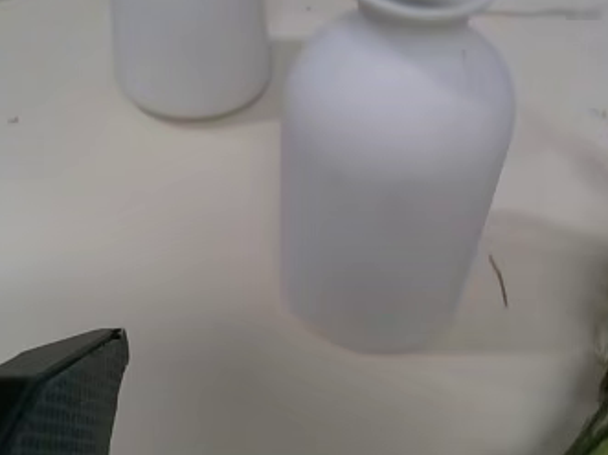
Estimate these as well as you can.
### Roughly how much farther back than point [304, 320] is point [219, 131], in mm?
83

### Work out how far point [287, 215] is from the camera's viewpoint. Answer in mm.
270

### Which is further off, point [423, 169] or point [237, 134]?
point [237, 134]

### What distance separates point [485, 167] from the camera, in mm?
232

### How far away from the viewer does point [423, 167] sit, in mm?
224

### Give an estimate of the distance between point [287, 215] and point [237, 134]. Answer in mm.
116

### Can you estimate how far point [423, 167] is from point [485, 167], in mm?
23

